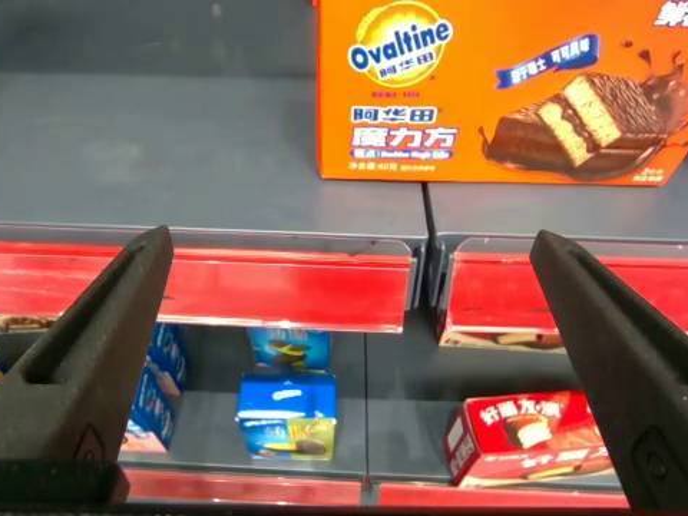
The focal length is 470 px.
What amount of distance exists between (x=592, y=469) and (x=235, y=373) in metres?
0.435

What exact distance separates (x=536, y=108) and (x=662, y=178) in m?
0.087

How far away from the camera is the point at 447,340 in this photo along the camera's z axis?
0.648 m

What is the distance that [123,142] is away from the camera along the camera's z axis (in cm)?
26.7

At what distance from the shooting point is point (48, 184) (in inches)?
9.65

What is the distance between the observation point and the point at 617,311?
0.096 meters

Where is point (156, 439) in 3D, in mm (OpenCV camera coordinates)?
(-216, 208, 527)

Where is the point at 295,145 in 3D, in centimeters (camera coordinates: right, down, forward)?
(-2.8, -6.5, 26.8)

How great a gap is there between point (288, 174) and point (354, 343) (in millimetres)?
435

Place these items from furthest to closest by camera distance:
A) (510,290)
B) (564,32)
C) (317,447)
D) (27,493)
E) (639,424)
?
(317,447)
(510,290)
(564,32)
(639,424)
(27,493)

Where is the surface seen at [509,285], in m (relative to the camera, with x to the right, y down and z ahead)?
(0.080, 0.014, 0.233)

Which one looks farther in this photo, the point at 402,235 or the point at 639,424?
the point at 402,235

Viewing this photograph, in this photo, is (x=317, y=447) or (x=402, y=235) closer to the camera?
(x=402, y=235)

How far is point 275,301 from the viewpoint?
23.7 centimetres

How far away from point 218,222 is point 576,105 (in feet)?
0.583

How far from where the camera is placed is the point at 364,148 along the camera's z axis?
235 millimetres

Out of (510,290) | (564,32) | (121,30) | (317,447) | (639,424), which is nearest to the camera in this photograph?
(639,424)

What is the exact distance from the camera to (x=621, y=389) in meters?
0.090

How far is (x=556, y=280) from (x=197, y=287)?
17.3 cm

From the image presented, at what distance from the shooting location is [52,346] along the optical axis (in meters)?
0.079

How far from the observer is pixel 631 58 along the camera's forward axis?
20.2 centimetres

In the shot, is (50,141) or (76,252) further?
(50,141)

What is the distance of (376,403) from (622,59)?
0.493 m
